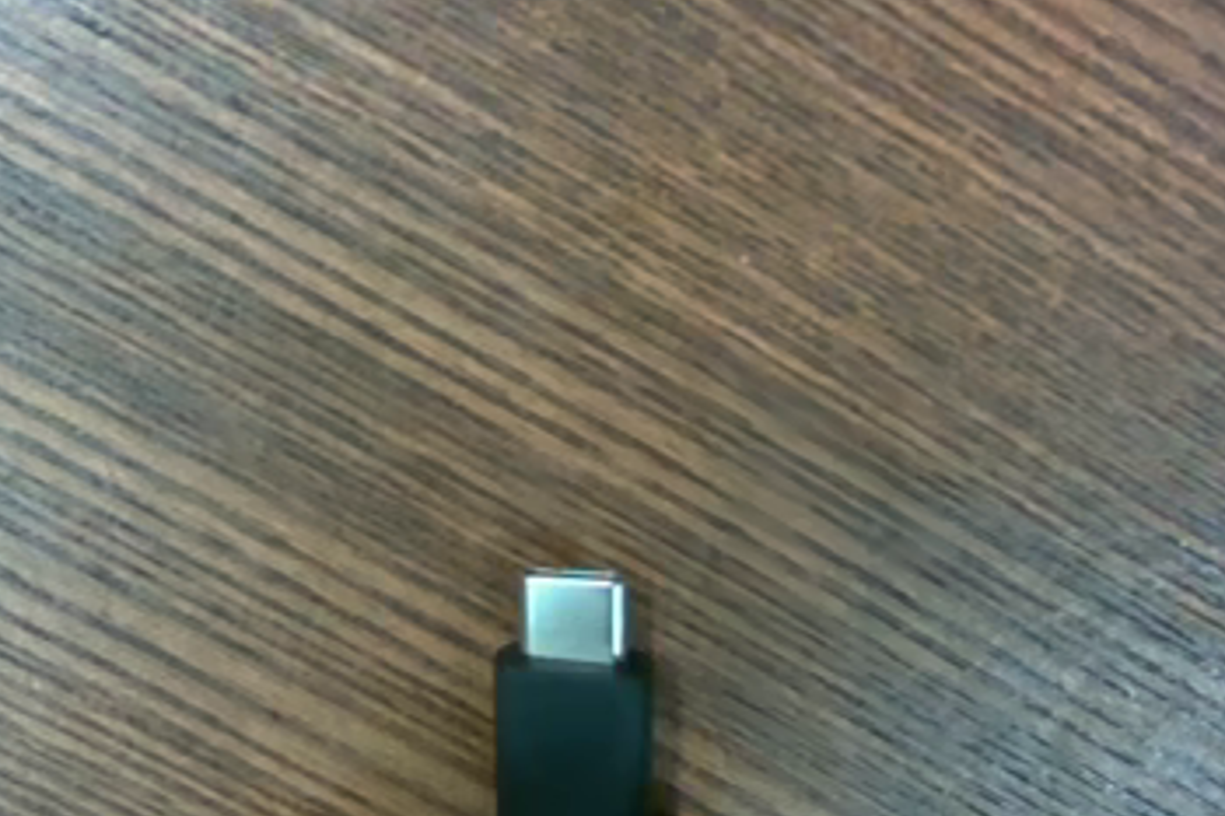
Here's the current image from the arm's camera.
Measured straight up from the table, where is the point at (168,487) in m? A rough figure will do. 0.00
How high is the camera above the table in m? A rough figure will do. 0.09
